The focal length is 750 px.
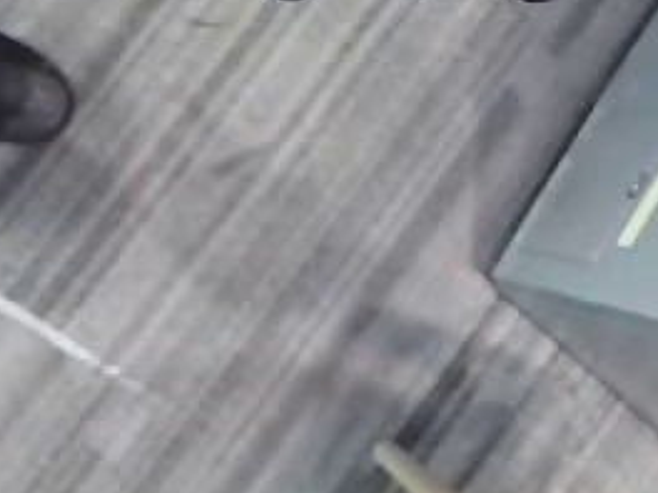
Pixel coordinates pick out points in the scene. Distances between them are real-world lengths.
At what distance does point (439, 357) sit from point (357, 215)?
0.558ft

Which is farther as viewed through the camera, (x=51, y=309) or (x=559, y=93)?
(x=559, y=93)

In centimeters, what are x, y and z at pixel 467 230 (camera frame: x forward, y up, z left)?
(72.6, 1.6, -13.4)

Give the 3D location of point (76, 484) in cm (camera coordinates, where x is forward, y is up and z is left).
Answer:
(59.1, -19.1, 20.2)

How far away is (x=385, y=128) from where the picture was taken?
0.67m

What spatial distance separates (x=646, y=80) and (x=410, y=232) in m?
0.25

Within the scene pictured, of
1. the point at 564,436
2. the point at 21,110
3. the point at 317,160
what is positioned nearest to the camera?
the point at 21,110

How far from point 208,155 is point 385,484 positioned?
1.181 ft

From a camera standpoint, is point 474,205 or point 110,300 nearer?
point 110,300

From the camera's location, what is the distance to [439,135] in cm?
69.9

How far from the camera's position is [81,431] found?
1.930ft

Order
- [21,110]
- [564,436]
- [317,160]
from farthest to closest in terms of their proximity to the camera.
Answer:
[564,436] > [317,160] > [21,110]

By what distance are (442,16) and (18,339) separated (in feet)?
1.48

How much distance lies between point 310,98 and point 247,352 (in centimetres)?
22.2

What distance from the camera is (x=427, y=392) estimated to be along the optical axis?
732 millimetres

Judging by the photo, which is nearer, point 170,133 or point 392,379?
point 170,133

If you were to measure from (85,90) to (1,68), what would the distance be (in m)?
0.07

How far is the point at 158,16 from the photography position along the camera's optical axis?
576mm

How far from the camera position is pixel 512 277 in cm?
68.4

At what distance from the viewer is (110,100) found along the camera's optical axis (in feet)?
1.86

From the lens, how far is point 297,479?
681mm

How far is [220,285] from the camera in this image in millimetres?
624

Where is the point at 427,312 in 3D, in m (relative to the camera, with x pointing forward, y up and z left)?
(0.719, -0.062, -0.096)
